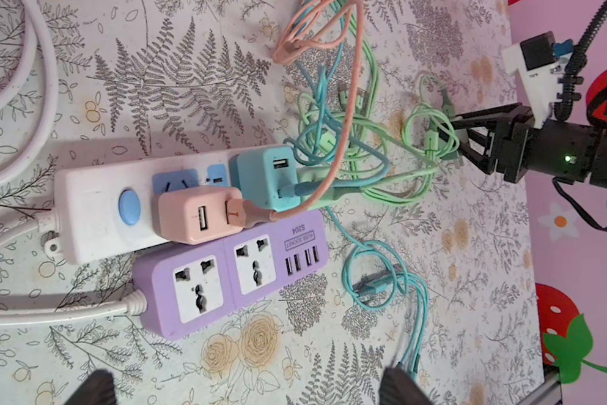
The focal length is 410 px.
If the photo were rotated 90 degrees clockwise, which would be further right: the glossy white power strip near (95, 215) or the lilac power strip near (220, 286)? the glossy white power strip
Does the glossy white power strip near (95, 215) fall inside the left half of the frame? yes
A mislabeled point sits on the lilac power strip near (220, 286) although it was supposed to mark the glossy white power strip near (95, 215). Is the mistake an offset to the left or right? right
